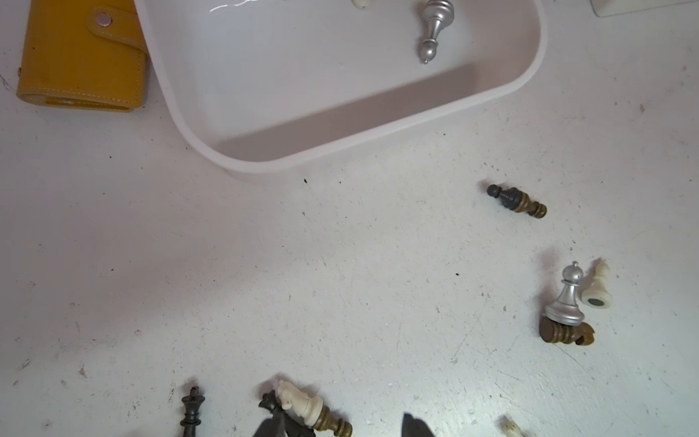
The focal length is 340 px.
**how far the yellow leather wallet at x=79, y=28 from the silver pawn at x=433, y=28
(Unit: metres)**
0.262 m

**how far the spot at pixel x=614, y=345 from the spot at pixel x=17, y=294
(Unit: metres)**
0.435 m

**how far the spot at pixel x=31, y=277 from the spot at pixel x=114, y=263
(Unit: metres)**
0.051 m

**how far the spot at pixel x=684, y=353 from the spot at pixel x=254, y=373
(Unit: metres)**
0.342 m

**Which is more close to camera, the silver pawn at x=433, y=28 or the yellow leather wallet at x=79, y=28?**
the yellow leather wallet

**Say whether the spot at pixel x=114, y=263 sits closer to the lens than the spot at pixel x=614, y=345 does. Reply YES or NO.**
YES

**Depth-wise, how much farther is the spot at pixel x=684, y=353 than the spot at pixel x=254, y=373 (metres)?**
0.053 m

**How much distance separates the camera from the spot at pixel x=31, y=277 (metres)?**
0.215 m

